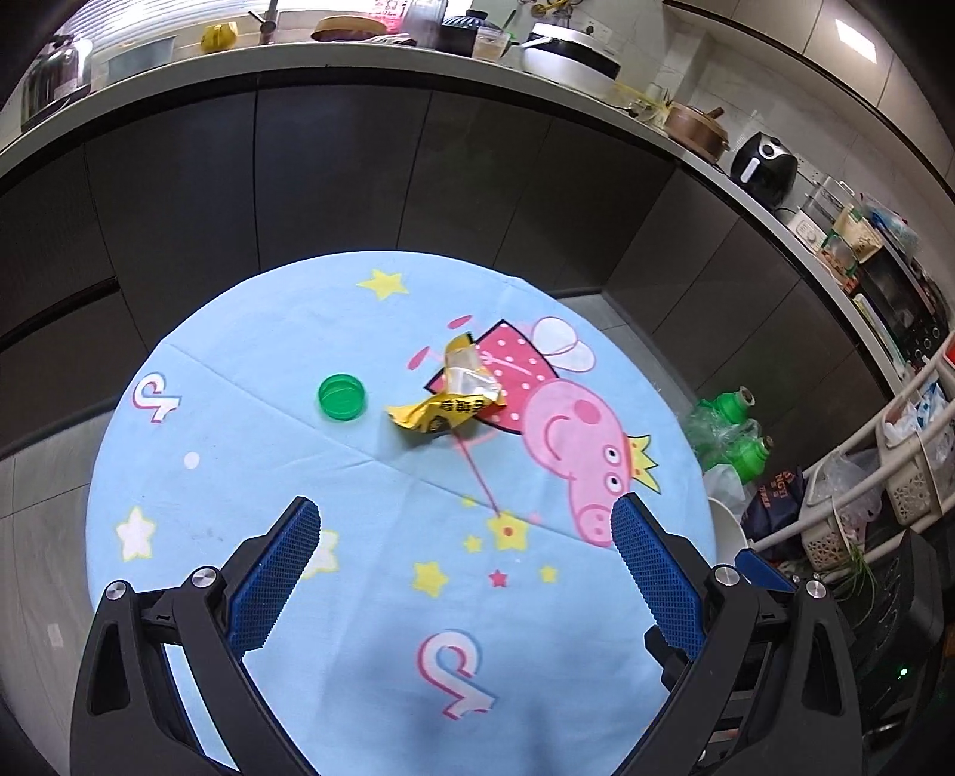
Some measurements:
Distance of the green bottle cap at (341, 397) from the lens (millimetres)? 270 mm
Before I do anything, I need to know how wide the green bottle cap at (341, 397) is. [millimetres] 38 mm
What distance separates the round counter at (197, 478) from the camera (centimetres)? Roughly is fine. 20 cm
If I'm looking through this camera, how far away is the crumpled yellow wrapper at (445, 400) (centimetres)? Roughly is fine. 26 cm
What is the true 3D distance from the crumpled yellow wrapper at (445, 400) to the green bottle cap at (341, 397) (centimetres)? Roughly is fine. 8 cm
